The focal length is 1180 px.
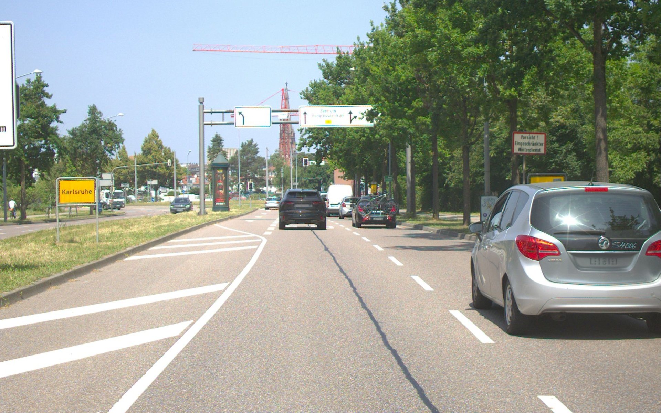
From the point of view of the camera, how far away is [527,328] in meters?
11.8

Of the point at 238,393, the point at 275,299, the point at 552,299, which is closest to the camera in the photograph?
the point at 238,393

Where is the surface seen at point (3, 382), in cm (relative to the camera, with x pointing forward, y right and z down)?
(910, -251, 138)

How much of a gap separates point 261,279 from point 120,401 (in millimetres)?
10914

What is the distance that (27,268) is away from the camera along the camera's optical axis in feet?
64.2

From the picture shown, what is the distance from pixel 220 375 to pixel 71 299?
6552mm

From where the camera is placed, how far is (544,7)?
2690 centimetres

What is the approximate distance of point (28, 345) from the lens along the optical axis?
11178 mm

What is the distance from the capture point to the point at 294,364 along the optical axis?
9946 millimetres

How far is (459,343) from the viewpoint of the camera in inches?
454

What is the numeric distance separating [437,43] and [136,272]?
1705 centimetres

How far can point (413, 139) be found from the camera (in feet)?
250

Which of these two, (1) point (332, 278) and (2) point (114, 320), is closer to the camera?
(2) point (114, 320)

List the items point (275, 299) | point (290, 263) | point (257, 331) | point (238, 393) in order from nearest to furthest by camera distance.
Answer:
point (238, 393), point (257, 331), point (275, 299), point (290, 263)

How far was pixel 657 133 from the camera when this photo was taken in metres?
54.5

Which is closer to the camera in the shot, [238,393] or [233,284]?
[238,393]

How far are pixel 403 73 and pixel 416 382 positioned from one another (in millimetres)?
45210

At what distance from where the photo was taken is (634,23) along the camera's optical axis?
25544 mm

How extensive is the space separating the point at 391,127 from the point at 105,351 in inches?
2372

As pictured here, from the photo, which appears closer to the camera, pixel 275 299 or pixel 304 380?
pixel 304 380

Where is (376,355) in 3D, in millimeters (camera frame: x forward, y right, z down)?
(10558, 435, 1365)

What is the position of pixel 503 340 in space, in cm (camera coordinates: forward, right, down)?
(1157, 172, 135)

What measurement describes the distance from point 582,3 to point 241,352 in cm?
1517
